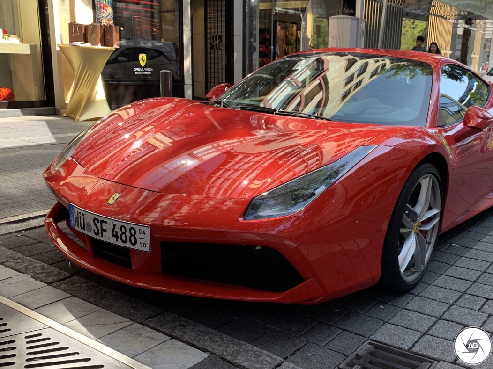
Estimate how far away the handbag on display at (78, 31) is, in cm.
908.6
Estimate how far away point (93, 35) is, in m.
9.156
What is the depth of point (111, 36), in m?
9.344
